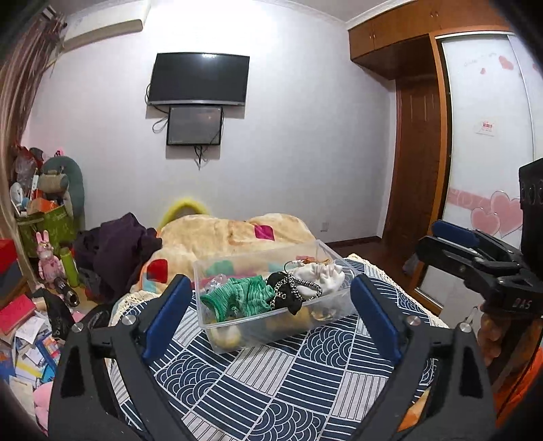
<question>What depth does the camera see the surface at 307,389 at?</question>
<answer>Around 196 millimeters.</answer>
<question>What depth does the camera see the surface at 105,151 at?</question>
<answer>Around 1147 millimeters.</answer>
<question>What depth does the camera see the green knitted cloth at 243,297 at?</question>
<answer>Around 254 millimeters.</answer>
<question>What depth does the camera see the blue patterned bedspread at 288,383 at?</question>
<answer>Around 206 millimeters.</answer>
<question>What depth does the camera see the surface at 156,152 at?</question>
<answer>Around 1322 millimeters.</answer>
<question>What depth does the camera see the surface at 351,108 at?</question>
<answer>Around 1778 millimeters.</answer>
